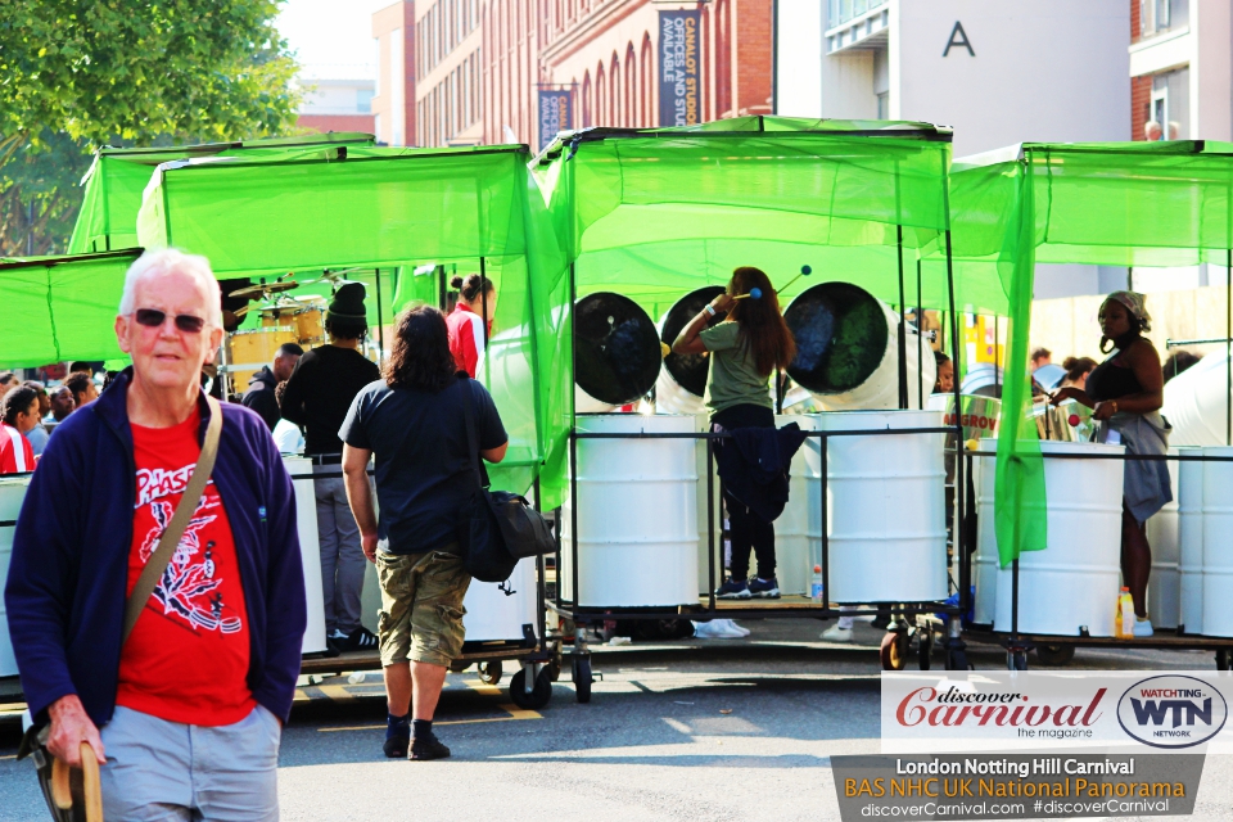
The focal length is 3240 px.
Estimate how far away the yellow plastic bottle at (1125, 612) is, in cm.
1581.4
